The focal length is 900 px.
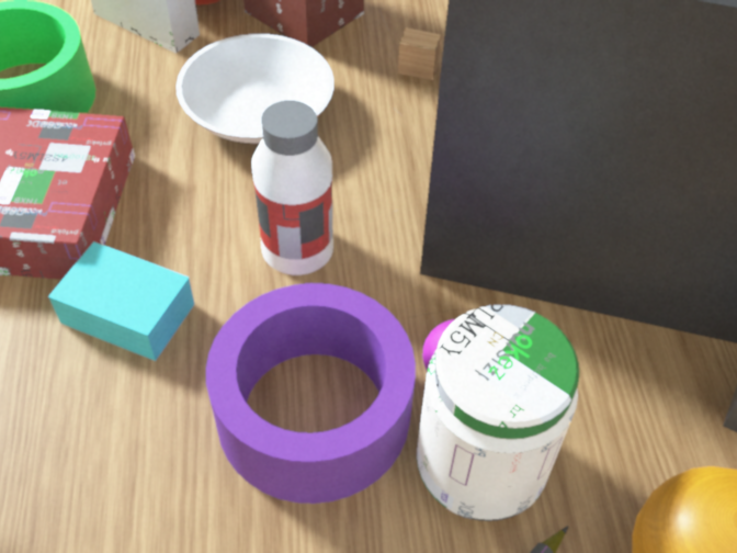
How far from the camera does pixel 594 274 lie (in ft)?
1.68

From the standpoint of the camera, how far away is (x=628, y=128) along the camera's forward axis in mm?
426

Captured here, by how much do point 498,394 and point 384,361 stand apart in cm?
9.2

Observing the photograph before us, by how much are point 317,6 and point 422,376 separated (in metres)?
0.31

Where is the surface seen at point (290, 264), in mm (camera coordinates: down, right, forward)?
(-7, -47, 545)

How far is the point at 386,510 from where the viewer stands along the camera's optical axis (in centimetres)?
46.0

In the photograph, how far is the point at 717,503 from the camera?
39.0cm

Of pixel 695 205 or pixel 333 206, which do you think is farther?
pixel 333 206

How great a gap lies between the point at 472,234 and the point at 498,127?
0.274 ft

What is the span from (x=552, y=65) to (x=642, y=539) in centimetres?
22.1

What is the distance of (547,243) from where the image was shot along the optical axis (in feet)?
1.65

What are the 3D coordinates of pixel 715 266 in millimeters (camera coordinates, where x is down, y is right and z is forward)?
(-6, 189, 482)

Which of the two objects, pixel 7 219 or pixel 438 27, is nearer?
pixel 7 219

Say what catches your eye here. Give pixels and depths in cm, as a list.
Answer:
- bowl (250, 82): 65.5 cm
- block (419, 54): 65.1 cm

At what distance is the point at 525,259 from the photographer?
0.52 metres

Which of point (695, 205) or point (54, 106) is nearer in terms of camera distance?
point (695, 205)

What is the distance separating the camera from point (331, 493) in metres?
0.46

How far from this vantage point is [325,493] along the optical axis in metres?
0.45
